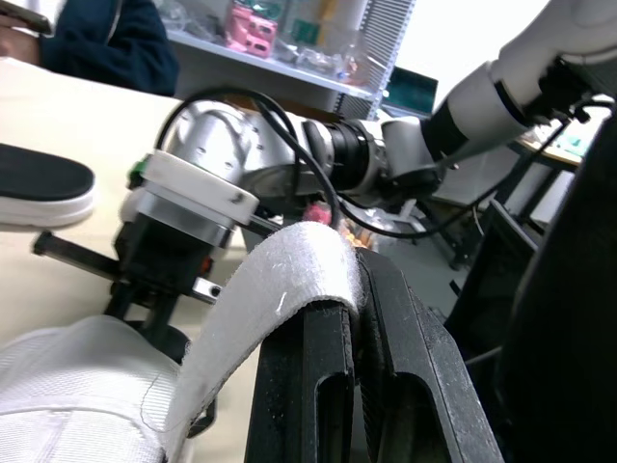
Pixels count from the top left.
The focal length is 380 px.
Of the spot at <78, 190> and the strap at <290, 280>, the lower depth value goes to the strap at <290, 280>.
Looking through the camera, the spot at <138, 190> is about 8.5 inches away.
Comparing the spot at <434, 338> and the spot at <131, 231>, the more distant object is the spot at <131, 231>.
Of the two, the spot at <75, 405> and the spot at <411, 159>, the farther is the spot at <411, 159>.
